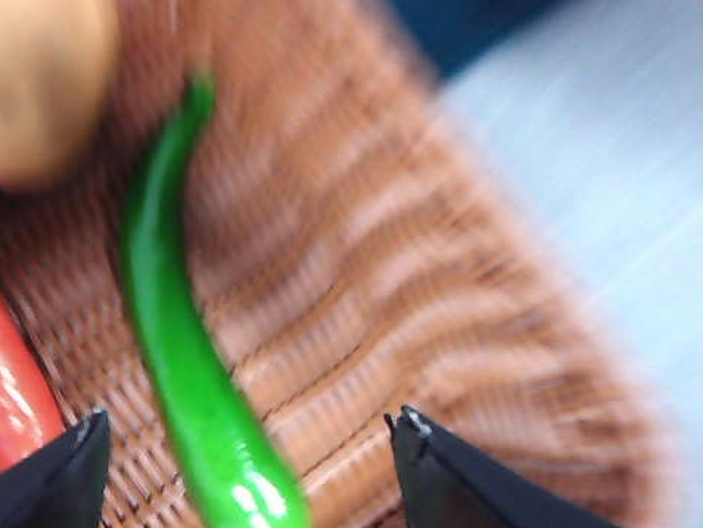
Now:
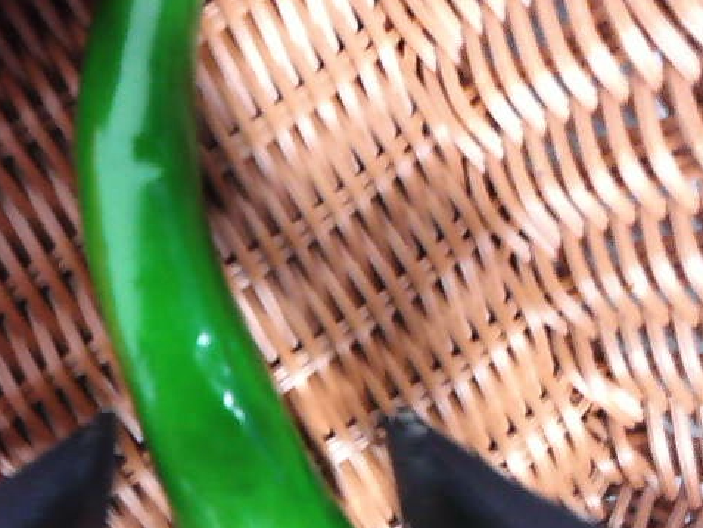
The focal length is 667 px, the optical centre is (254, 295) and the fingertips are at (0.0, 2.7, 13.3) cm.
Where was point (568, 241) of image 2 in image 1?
[396, 290]
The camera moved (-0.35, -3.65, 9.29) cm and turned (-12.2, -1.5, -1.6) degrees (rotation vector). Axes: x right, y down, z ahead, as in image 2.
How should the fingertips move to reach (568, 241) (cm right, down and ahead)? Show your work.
Same point in image 1: (396, 290)
Lens distortion: small
Corrected for the turn = (396, 290) rotated by (12.2, 1.5, 1.6) degrees = (420, 149)
Disparity in x = 420 − 568 = -148 px
Pixels from centre = 420 − 254 = 166 px
Depth = (focal length × move right − pixels from centre × move ahead) ÷ disparity = (667 × (-0.35) − 166 × 9.29) ÷ (-148) = (-233.45 − 1542.14) ÷ (-148) = -1775.59 ÷ (-148) = 12.0 cm
Right of the camera = (x − centre x) × depth ÷ focal length = (568 − 254) × 12.0 ÷ 667 = 5.6 cm
Down from the camera = (y − centre y) × depth ÷ focal length = (241 − 295) × 12.0 ÷ 667 = -1.0 cm
Offset = (right, down, depth) − fingertips = (5.6, -1.0, 12.0) − (0.0, 2.7, 13.3) = (5.6, -3.7, -1.3) cm
Between the fingers? no
